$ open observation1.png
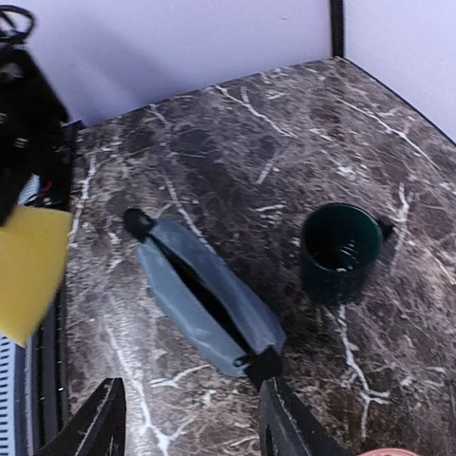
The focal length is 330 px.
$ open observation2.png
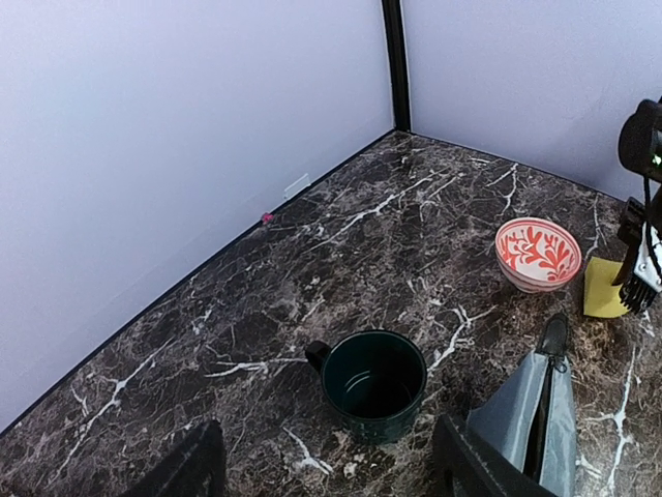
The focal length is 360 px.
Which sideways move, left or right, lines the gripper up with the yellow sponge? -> right
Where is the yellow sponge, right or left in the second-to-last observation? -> left
